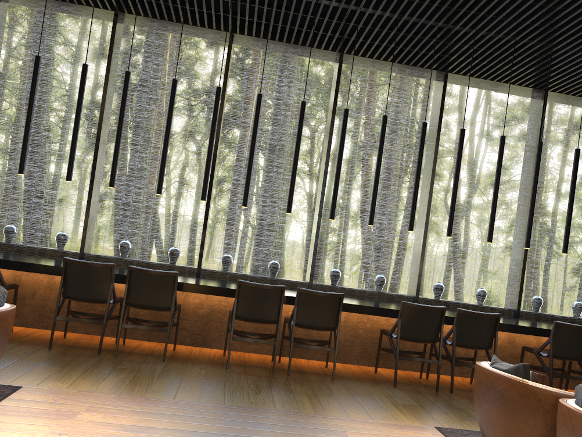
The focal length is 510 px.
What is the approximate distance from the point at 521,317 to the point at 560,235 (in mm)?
1309

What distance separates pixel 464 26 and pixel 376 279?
131 inches

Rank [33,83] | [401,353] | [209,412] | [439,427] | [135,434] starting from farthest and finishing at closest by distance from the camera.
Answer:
1. [33,83]
2. [401,353]
3. [439,427]
4. [209,412]
5. [135,434]

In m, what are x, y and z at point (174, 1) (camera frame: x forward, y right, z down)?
(6.51, -1.44, -2.67)

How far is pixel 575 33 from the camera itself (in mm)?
5769

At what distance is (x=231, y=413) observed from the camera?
341cm

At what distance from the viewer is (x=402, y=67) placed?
7.30 m

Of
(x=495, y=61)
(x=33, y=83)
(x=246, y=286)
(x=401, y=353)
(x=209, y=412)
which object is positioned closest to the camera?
(x=209, y=412)

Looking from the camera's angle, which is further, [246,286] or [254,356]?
[254,356]

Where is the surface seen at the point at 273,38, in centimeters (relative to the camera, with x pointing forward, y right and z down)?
(700, -23, -239)

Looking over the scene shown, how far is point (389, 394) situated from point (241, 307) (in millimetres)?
1573

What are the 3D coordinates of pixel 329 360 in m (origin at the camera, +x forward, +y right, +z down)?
(5.65, 0.42, 1.58)

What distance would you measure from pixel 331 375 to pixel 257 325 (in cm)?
105

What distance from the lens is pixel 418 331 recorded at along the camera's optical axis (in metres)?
5.03

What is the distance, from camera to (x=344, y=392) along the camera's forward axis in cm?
439

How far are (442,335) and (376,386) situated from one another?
85 centimetres

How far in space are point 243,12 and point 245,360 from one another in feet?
14.6

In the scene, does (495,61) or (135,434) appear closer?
(135,434)

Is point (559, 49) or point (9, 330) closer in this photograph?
point (9, 330)

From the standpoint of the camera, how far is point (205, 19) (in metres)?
6.65

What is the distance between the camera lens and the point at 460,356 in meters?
5.83

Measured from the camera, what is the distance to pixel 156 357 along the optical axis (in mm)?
4771

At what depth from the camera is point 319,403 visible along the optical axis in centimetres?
396
